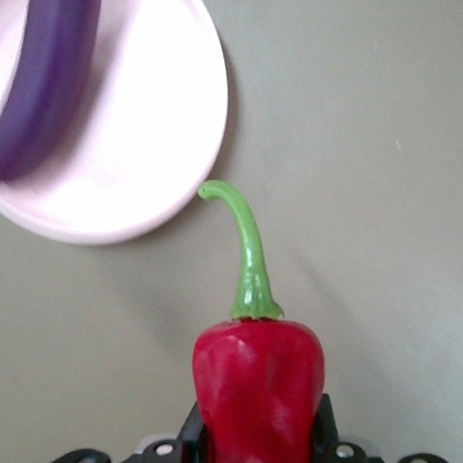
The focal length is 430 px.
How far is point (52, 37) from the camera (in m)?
0.255
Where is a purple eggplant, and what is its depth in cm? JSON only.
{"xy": [51, 72], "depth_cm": 26.2}
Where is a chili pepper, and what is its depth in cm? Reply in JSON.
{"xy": [259, 363], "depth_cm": 12.6}
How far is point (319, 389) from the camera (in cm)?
13.6
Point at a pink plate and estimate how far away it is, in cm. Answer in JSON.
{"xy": [138, 150], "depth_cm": 30.4}
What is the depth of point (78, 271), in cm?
32.5
